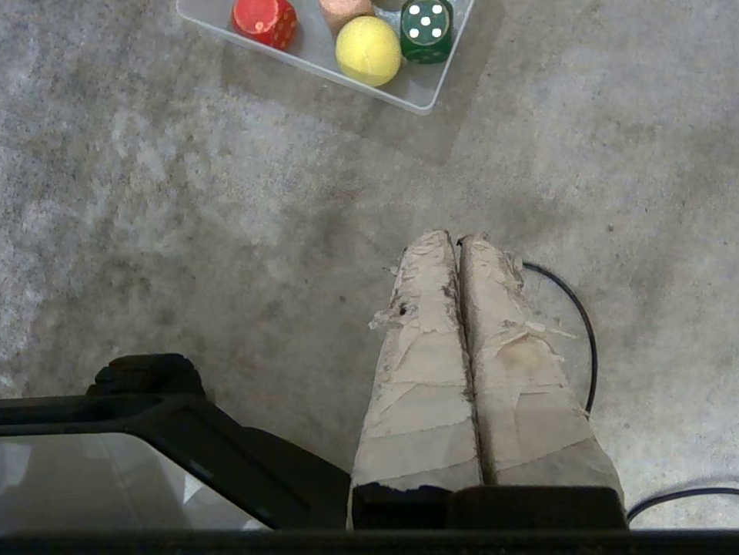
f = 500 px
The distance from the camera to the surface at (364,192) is 55.2 centimeters.
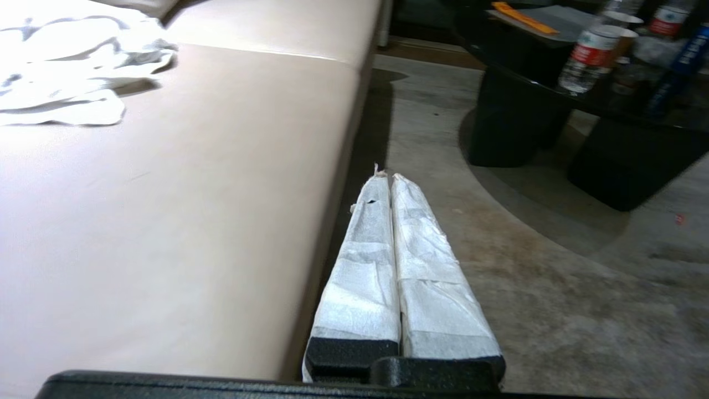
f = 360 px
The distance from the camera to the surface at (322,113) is 62.7 centimeters.
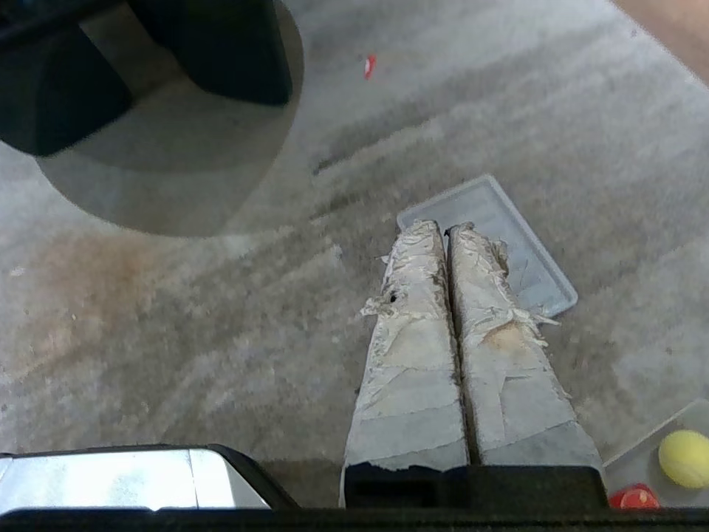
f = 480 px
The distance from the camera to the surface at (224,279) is 83.8 centimeters.
